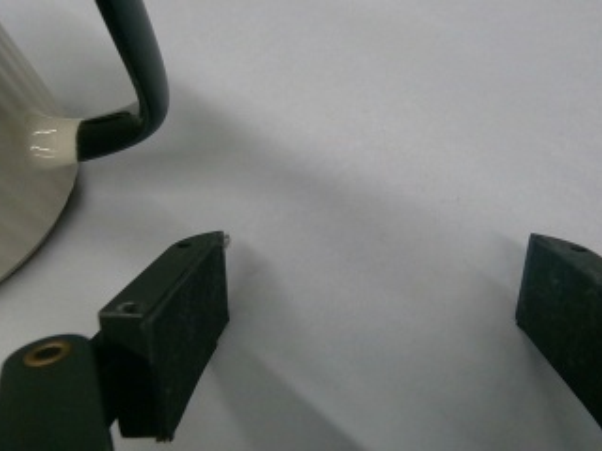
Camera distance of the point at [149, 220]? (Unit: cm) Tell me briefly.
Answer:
That's 12.0 centimeters.
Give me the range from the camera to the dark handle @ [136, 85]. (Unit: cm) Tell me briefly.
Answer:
I'd say 8.6 centimeters.
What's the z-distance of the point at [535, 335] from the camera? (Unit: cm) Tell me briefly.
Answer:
I'd estimate 8.5 centimeters.
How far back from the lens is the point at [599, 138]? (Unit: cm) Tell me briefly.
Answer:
Somewhere near 12.4 centimeters.
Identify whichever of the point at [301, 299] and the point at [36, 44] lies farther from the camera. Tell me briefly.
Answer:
Probably the point at [36, 44].
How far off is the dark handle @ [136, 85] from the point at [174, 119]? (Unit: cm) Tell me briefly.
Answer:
Somewhere around 5.5 centimeters.
